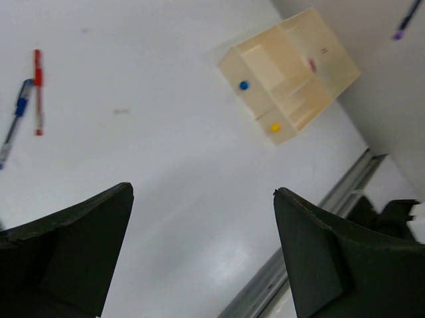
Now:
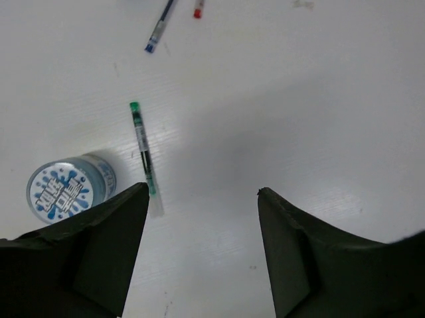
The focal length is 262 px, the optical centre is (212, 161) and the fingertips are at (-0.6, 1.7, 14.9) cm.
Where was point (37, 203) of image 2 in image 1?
out of view
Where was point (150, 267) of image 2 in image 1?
out of view
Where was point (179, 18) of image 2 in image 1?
[23, 138]
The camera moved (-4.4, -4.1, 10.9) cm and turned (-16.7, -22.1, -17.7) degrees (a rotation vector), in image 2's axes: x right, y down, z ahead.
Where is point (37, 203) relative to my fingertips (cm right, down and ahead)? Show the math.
Same point in image 1: out of view, so can't triangulate
Depth ~ 24.3 cm
Right of the camera ~ -16.5 cm
Down from the camera ~ 3.9 cm
From the fingertips = (right, down, depth) - fingertips = (-16.5, 3.9, 24.3) - (-0.6, 1.7, 14.9) = (-15.9, 2.2, 9.4) cm
Is that point where the fingertips would close? no
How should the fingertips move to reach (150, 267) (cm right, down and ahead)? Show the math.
Same point in image 1: out of view, so can't triangulate
Depth ~ 33.0 cm
Right of the camera ~ -7.9 cm
Down from the camera ~ 13.5 cm
From the fingertips = (right, down, depth) - fingertips = (-7.9, 13.5, 33.0) - (-0.6, 1.7, 14.9) = (-7.3, 11.8, 18.1) cm
Is that point where the fingertips would close? no
